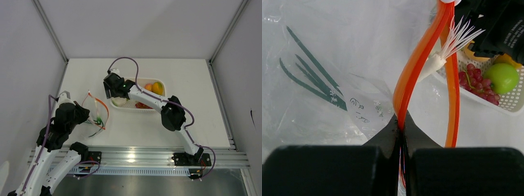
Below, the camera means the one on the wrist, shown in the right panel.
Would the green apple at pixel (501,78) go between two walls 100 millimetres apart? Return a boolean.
True
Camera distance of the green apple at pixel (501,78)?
Depth: 466 millimetres.
